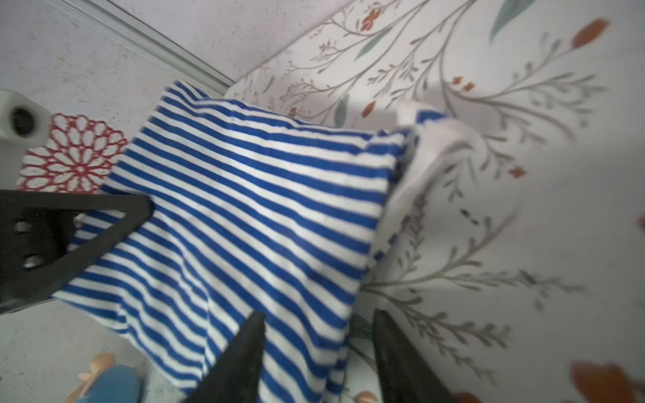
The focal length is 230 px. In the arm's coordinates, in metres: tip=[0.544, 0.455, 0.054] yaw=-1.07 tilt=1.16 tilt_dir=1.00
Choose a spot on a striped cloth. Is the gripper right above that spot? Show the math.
Striped cloth: pixel (267, 188)
Going straight down, the gripper lands at: (321, 326)
Offset right in the picture ≈ -0.031 m
Offset up in the picture ≈ 0.069 m
Picture right, in the arm's axes = (cos(yaw), sin(yaw)) = (cos(-1.07), sin(-1.07)) = (0.480, -0.877)
Picture up, in the arm's axes = (-sin(yaw), cos(yaw)) = (0.877, 0.480)
Move = offset right × picture right + offset up × picture up = -0.031 × (0.480, -0.877) + 0.069 × (0.877, 0.480) = (0.046, 0.060) m
Target = tip + move = (0.544, 0.455) + (0.046, 0.060) = (0.590, 0.515) m
Length of the move = √(0.046² + 0.060²) = 0.076 m
Lined up (within 0.02 m)? 0.076 ≥ 0.02, so no
